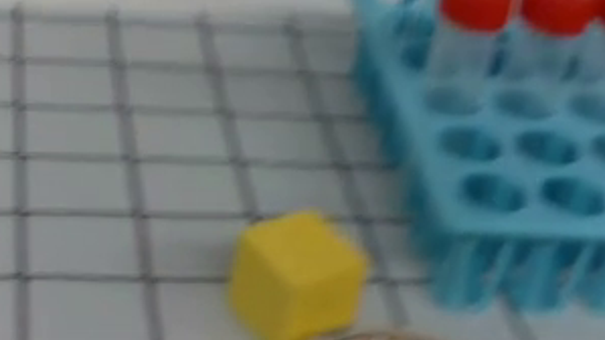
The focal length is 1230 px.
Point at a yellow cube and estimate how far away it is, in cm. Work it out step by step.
Location: (298, 274)
Endpoints: (231, 304), (360, 250)
Size in pixels = √((360 − 231)² + (304 − 250)²) = 140 px
Real size ≈ 5.6 cm
Distance = focal length × real size ÷ size in pixels = 1230 × 5.6 ÷ 140 = 49.2 cm
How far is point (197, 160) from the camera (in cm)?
58.2
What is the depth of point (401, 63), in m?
0.576
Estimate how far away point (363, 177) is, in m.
0.591
